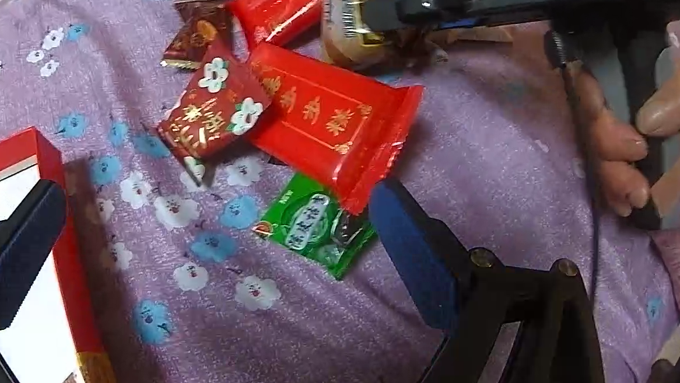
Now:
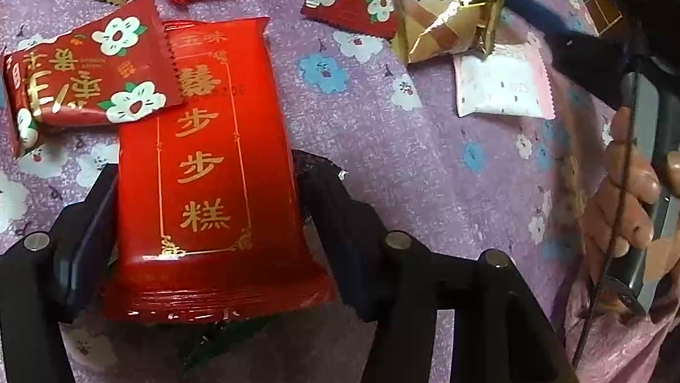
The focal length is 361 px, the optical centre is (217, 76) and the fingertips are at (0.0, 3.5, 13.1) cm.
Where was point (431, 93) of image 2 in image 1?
[468, 57]
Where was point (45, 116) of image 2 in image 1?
[200, 153]
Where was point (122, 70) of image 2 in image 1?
[229, 98]
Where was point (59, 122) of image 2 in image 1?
[210, 152]
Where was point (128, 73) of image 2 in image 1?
[233, 98]
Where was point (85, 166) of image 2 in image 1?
[231, 172]
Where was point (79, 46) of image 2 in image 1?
[195, 98]
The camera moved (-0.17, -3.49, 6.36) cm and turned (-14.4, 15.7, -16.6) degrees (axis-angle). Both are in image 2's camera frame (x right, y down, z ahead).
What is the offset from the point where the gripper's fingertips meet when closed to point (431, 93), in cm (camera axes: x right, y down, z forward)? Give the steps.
Same point in image 1: (468, 57)
Lens distortion: too large to triangulate
Depth ≈ 16.6 cm
Right of the camera ≈ 11.4 cm
Down from the camera ≈ 0.9 cm
Offset = (right, down, depth) − fingertips = (11.4, 0.9, 16.6) − (0.0, 3.5, 13.1) = (11.4, -2.6, 3.5) cm
Between the fingers? no
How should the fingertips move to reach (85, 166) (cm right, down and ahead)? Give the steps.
Same point in image 1: (231, 172)
Lens distortion: small
With the camera's turn undone = (231, 172) rotated by (14.4, -15.7, 16.6) degrees = (117, 67)
Disparity in y = 67 − 166 = -99 px
Pixels from centre = 67 − 76 = -9 px
Depth = (focal length × move down − pixels from centre × move ahead) / disparity = (361 × (-3.49) − (-9) × 6.36) / (-99) = (-1259.89 − (-57.24)) / (-99) = -1202.65 / (-99) = 12.1 cm
Right of the camera ≈ -4.7 cm
Down from the camera ≈ 3.2 cm
Offset = (right, down, depth) − fingertips = (-4.7, 3.2, 12.1) − (0.0, 3.5, 13.1) = (-4.7, -0.3, -1.0) cm
Between the fingers? maybe
